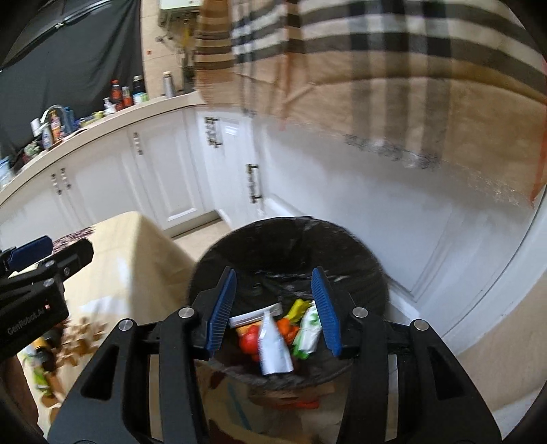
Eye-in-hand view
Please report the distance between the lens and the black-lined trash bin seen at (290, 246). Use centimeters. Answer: roughly 38.3 centimeters
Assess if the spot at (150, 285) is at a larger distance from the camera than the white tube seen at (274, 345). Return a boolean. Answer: false
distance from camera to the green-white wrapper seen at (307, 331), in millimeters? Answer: roughly 294 millimeters
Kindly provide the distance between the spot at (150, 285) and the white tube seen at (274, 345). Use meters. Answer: roughly 0.184 meters
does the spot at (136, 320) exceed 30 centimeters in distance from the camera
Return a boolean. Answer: false
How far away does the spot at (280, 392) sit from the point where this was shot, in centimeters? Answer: roughly 33.3 centimeters
